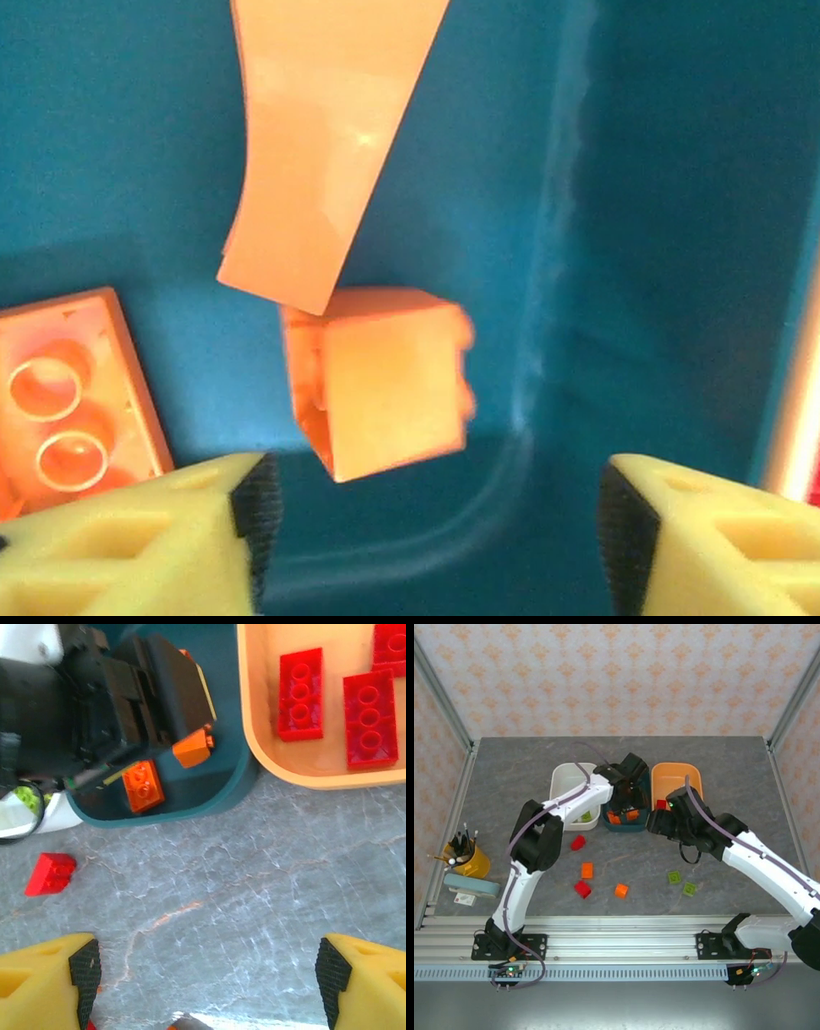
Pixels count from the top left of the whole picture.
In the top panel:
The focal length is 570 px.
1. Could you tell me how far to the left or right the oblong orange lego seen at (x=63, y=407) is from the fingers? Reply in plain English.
The left/right displacement of the oblong orange lego seen at (x=63, y=407) relative to the tool tip is 7.4 cm left.
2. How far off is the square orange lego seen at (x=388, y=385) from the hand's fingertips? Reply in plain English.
Straight-line range from the fingertips to the square orange lego seen at (x=388, y=385): 2.4 cm.
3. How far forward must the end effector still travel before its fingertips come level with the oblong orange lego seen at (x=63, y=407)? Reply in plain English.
Ignoring sideways offset, the oblong orange lego seen at (x=63, y=407) is ahead of the fingertips along the tool axis by 1.8 cm.
